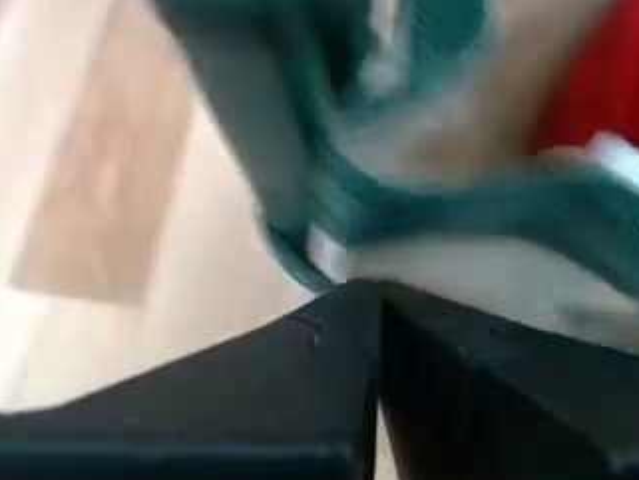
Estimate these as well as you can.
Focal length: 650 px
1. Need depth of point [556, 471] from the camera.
~4.7 cm
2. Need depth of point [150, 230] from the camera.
~22.4 cm
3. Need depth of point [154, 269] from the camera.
~21.8 cm
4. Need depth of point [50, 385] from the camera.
~20.3 cm
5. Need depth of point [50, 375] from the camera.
~20.4 cm
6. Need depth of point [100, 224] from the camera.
~22.4 cm
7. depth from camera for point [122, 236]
~22.3 cm
